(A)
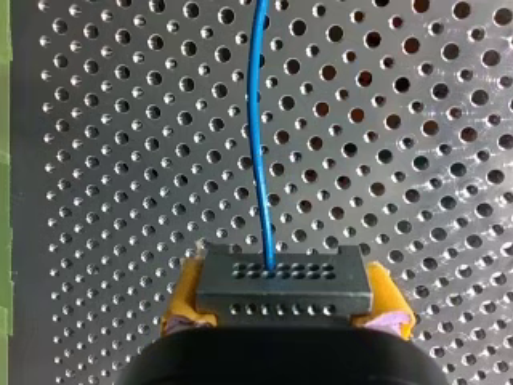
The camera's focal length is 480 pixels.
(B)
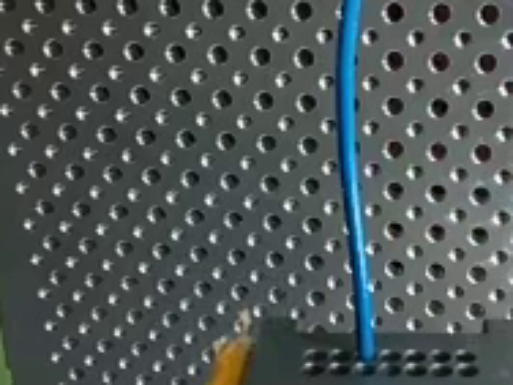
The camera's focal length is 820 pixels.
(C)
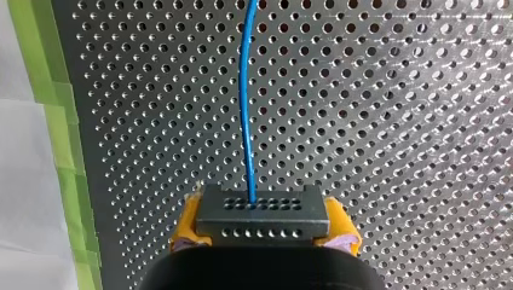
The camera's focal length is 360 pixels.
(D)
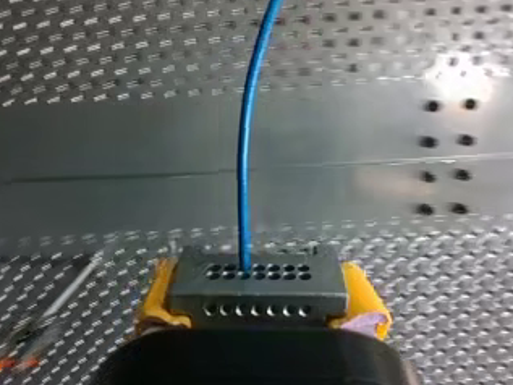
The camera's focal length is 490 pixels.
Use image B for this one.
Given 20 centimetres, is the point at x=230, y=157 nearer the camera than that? no
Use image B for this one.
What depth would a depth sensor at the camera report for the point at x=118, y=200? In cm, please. The point at x=118, y=200 sits about 42.6 centimetres away.
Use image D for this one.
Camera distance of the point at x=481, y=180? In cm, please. Roughly 42.7 centimetres.
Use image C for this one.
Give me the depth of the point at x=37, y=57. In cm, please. Roughly 39.4 centimetres.
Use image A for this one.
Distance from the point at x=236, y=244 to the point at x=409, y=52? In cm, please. 15.5 centimetres
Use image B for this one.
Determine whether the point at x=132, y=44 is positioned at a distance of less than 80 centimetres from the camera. yes
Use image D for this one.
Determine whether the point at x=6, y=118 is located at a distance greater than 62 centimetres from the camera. no
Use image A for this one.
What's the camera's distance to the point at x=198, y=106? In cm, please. The depth is 29.0 centimetres.
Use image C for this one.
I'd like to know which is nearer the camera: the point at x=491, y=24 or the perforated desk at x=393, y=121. That's the point at x=491, y=24.
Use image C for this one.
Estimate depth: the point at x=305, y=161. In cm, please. 38.8 centimetres.
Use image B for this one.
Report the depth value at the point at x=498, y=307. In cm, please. 38.1 centimetres.
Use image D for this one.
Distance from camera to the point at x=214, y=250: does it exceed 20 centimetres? yes
